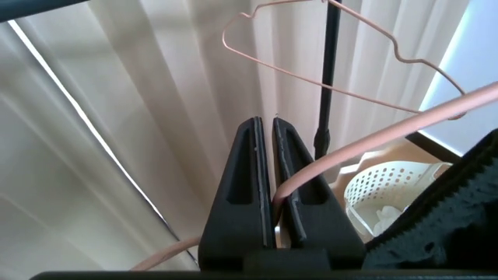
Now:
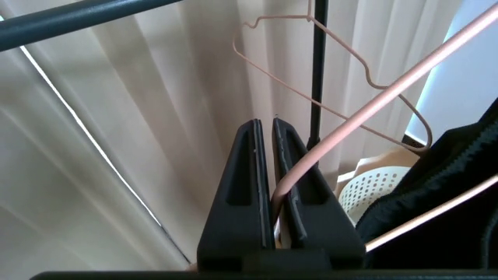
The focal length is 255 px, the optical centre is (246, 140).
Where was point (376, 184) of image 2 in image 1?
[382, 179]
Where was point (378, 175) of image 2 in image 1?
[385, 170]
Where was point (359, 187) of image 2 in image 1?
[365, 182]
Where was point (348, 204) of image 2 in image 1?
[353, 198]
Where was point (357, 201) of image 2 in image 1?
[362, 196]
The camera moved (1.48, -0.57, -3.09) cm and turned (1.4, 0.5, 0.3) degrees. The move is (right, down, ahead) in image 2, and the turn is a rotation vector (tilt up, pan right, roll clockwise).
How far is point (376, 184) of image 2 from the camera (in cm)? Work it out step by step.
In image 1: (382, 179)
Lens distortion: small
Corrected for the turn = (382, 179) rotated by (-1.4, -0.5, -0.3) degrees = (380, 184)
Shift in x = 380 − 376 = 4 px, too small to triangulate
Depth by eye ≈ 112.8 cm
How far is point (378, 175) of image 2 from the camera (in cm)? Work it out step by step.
In image 1: (385, 170)
Lens distortion: small
Corrected for the turn = (385, 170) rotated by (-1.4, -0.5, -0.3) degrees = (383, 175)
Shift in x = 383 − 378 = 5 px, too small to triangulate
Depth by eye ≈ 109.3 cm
